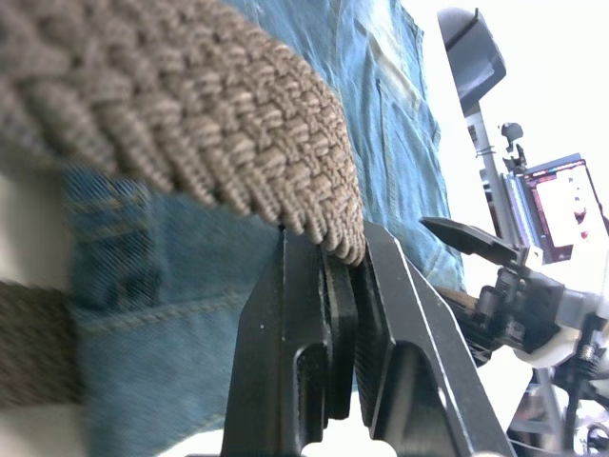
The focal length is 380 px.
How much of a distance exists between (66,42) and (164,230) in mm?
99

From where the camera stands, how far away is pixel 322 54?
0.874ft

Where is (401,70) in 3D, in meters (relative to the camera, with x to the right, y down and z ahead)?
(0.108, -0.168, 0.407)

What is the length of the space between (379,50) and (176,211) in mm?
306

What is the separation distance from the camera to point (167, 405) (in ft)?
0.42

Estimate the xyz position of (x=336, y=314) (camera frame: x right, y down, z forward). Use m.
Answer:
(0.006, 0.015, 0.061)

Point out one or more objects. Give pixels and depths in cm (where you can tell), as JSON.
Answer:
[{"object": "braided belt", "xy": [191, 123]}, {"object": "denim shorts", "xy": [171, 352], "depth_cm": 12.9}]

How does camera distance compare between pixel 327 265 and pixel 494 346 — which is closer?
pixel 327 265

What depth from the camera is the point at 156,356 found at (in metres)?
0.12

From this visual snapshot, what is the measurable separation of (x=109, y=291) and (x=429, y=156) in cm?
37.4

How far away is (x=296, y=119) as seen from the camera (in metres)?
0.06

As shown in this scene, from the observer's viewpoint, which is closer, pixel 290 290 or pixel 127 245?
pixel 290 290

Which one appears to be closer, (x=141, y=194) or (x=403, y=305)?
(x=403, y=305)

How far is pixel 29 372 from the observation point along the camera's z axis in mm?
101

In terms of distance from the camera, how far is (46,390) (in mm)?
103

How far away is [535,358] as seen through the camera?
0.803 feet

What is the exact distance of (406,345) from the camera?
0.06m

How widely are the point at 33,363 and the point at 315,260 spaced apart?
8.9 centimetres
